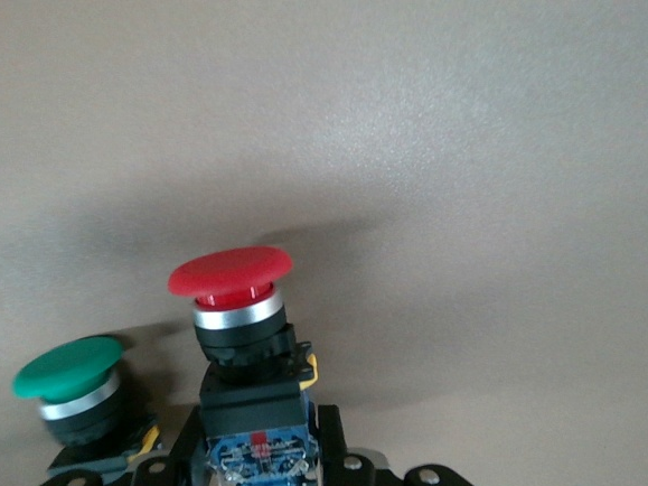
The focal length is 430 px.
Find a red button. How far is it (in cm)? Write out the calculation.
Pixel: (232, 274)
Edges: (169, 289), (290, 269)
Size in pixels = √((290 - 169)² + (289 - 269)²) = 123 px
Real size ≈ 3.8 cm
Distance = focal length × real size / size in pixels = 430 × 3.8 / 123 = 13.3 cm
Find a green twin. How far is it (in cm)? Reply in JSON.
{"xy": [71, 375], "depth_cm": 15.0}
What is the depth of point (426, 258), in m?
0.163
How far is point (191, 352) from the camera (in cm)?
17.5
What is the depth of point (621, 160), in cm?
15.3
